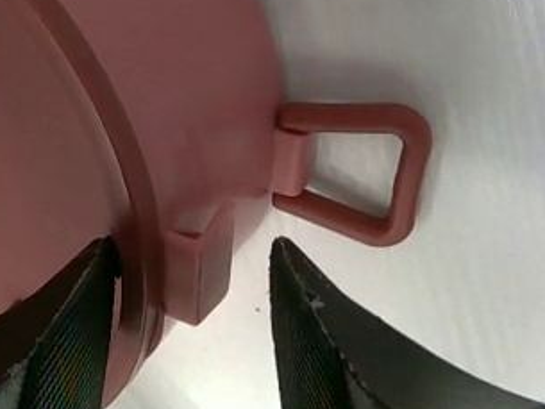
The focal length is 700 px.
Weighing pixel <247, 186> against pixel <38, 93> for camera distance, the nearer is pixel <38, 93>.
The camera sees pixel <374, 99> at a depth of 17cm.
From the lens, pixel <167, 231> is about 13cm away.
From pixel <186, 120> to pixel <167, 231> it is 2cm.
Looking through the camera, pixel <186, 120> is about 13cm away.
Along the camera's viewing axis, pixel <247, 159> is 16cm out.
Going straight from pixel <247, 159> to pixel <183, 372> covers 12cm.
